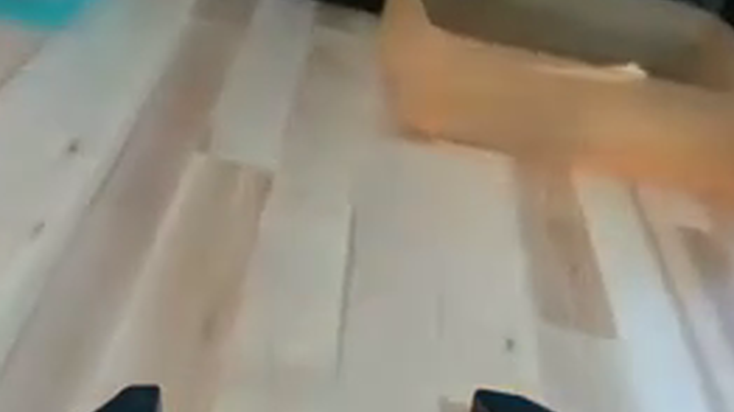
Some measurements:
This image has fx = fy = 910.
[request] Tell me the distance between the camera and the spot at pixel column 640, row 332.
Options: 0.839 m | 0.136 m | 0.457 m | 0.249 m
[reply] 0.457 m
[request] With the spot at pixel column 9, row 326 as zero, what's the depth of the spot at pixel column 435, row 320?
Options: 0.087 m | 0.140 m
[reply] 0.087 m
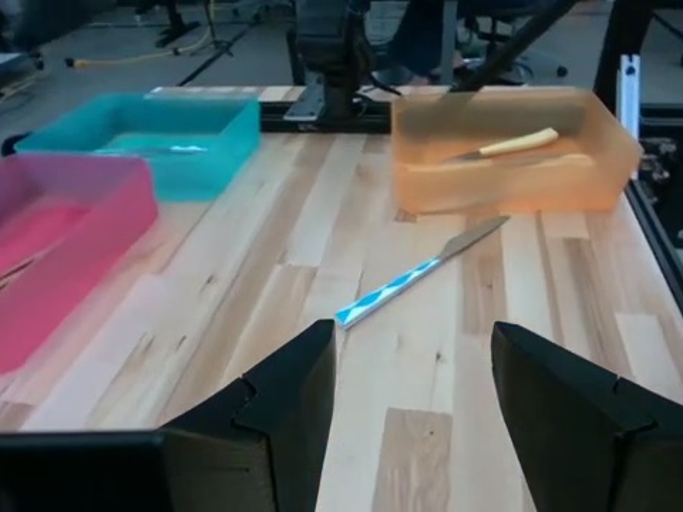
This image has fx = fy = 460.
[request] Tell me the distance between the camera and the spot at pixel column 649, row 77.
Options: 1.941 m | 2.812 m
[reply] 2.812 m
[request] With the spot at pixel column 198, row 68 as zero, what's the depth of the spot at pixel column 51, row 56?
Options: 0.413 m | 0.642 m
[reply] 0.642 m
